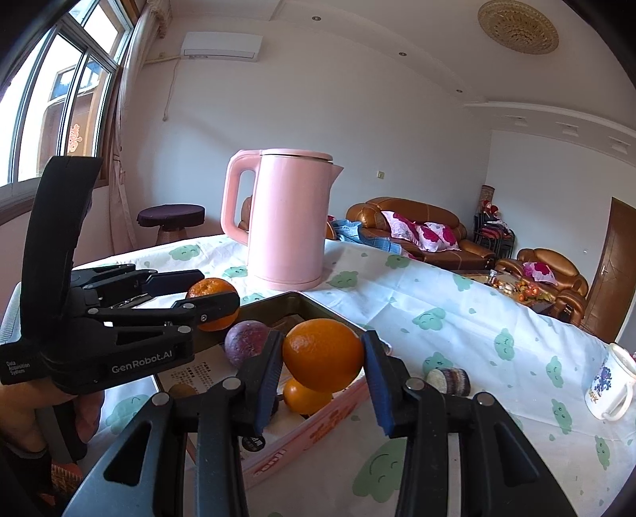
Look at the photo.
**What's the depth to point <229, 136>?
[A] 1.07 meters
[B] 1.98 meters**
[B] 1.98 meters

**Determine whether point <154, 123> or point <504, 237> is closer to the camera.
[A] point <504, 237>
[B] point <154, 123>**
[B] point <154, 123>

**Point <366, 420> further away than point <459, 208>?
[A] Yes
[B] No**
[B] No

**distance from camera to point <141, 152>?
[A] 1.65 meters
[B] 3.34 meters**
[A] 1.65 meters

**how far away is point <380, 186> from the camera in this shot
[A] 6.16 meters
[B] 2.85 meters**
[B] 2.85 meters

